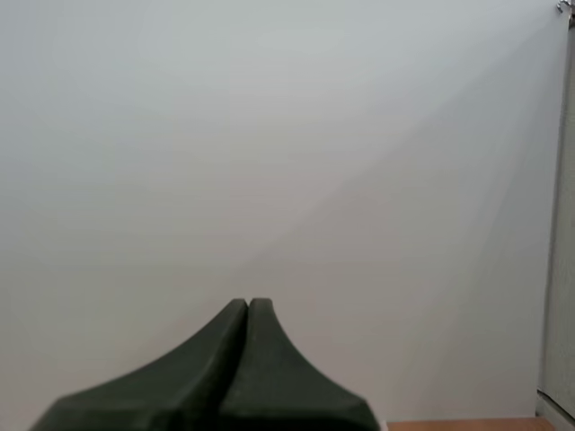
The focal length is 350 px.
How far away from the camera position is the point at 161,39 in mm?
471

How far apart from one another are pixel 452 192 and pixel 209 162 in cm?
36.4

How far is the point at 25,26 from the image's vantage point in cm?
46.3

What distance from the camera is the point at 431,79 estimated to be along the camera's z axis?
498 millimetres

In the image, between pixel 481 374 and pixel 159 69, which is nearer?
pixel 159 69

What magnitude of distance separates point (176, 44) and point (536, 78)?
519 millimetres

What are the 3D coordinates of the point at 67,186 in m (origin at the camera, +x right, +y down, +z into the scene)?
(-0.321, -0.047, 0.499)

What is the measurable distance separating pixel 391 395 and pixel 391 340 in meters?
0.094

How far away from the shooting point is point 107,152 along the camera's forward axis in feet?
1.619

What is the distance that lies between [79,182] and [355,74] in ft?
1.395

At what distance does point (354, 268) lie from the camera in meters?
0.534

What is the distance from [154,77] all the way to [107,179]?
160 millimetres

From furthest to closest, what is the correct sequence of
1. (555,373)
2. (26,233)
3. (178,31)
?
(555,373)
(26,233)
(178,31)

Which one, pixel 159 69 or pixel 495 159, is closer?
pixel 159 69

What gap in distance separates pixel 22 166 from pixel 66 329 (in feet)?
0.830

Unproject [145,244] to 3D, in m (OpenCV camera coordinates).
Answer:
(-0.216, 0.038, 0.518)

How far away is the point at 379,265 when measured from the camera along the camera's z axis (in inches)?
21.06

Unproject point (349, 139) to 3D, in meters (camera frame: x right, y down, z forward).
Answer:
(0.087, -0.115, 0.505)

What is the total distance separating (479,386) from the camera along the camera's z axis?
56.6cm

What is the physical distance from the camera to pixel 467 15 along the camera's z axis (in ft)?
1.599

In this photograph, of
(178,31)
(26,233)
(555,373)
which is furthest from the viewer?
(555,373)

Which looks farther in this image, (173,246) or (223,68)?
(173,246)

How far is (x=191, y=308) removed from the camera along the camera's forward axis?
536 millimetres
